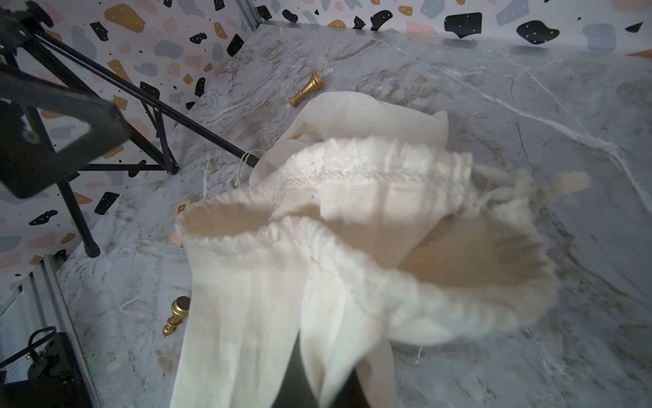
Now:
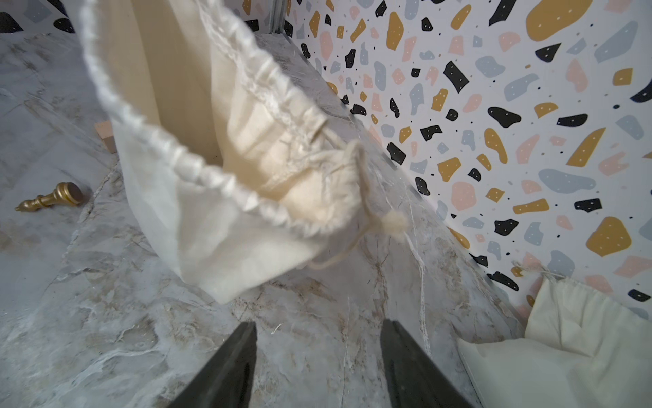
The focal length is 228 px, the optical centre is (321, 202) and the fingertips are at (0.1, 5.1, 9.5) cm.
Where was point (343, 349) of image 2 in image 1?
[533, 348]
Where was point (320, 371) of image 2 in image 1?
[513, 393]
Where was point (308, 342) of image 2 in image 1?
[472, 357]
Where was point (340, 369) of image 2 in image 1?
[545, 381]
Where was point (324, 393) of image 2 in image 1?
out of view
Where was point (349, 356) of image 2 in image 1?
[551, 356]
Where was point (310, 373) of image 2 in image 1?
[498, 401]
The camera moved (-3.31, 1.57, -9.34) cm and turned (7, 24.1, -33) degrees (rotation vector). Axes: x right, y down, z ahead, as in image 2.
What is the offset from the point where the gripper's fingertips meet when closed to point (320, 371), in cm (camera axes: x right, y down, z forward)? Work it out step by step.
In image 1: (513, 393)
Lens distortion: small
With the camera's turn undone = (513, 393) rotated by (-7, -24.1, 33) degrees = (275, 463)
Parallax in y = 463 - 371 = 92 px
Pixels from centre = 463 - 202 = 261 px
Depth = (focal length * move down - pixels from centre * move ahead) / parallax = (228 * 1.57 - 261 * (-9.34)) / 92 = (357.96 - (-2437.74)) / 92 = 2795.7 / 92 = 30.4 cm
Right of the camera ≈ -0.1 cm
Down from the camera ≈ 20.9 cm
Offset = (right, down, depth) - fingertips = (-0.1, 20.9, 30.4) - (0.1, 5.1, 9.5) = (-0.2, 15.8, 20.9) cm
Between the fingers? no
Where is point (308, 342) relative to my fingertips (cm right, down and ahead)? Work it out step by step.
In image 1: (472, 357)
Lens distortion: small
With the camera's turn undone = (472, 357) rotated by (-7, -24.1, 33) degrees = (261, 417)
Parallax in y = 417 - 342 = 75 px
Pixels from centre = 417 - 202 = 215 px
Depth = (focal length * move down - pixels from centre * move ahead) / parallax = (228 * 1.57 - 215 * (-9.34)) / 75 = (357.96 - (-2008.1)) / 75 = 2366.06 / 75 = 31.5 cm
Right of the camera ≈ -1.7 cm
Down from the camera ≈ 17.9 cm
Offset = (right, down, depth) - fingertips = (-1.7, 17.9, 31.5) - (0.1, 5.1, 9.5) = (-1.8, 12.8, 22.0) cm
Between the fingers? no
